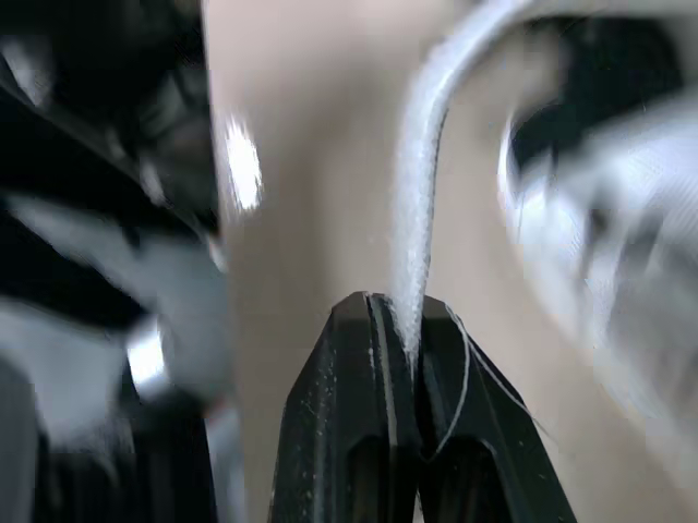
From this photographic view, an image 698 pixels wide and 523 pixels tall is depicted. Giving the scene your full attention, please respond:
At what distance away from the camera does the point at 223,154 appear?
231 millimetres

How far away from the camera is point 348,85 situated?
21.5cm

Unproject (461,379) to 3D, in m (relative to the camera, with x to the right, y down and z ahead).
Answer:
(0.017, 0.017, 0.063)

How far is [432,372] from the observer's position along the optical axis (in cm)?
6.4

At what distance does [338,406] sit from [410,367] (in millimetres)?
13

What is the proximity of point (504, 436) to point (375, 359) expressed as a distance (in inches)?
0.81

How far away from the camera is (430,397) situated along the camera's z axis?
6.2 centimetres

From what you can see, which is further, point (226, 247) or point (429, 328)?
point (226, 247)

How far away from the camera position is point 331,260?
0.173m

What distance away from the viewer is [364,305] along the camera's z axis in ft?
0.241

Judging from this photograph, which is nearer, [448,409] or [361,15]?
[448,409]

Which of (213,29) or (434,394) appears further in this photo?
(213,29)

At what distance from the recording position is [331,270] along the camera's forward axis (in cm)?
17.1

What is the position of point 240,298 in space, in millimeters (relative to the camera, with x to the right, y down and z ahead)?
(-47, 14, 191)

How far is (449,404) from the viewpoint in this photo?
0.060m
